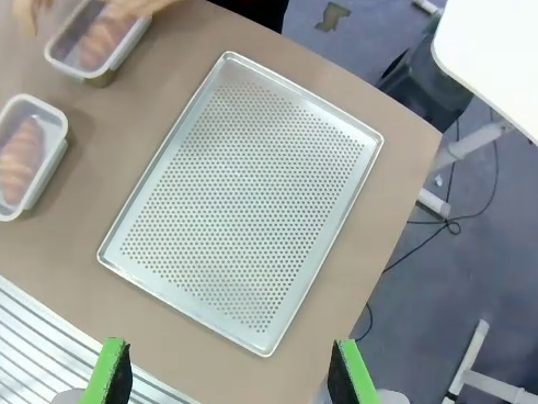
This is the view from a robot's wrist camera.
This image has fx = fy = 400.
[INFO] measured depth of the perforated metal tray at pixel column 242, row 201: 610 millimeters
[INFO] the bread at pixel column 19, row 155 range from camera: 574 millimeters
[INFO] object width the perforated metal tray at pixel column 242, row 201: 309 millimeters
